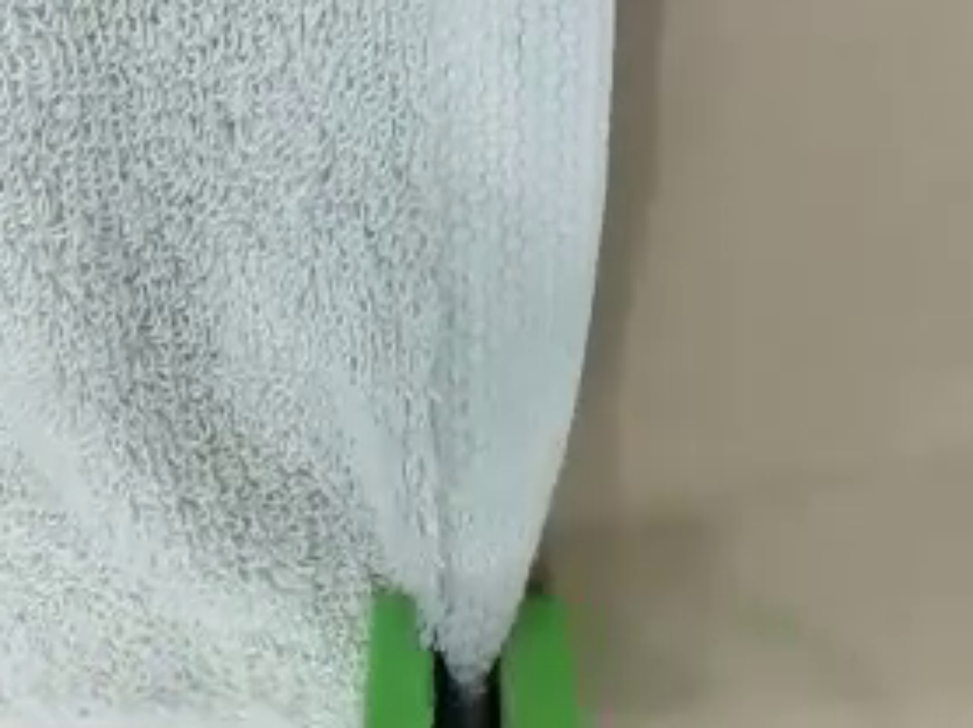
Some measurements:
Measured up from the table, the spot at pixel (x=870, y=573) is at 0 cm.
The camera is 13 cm above the table.
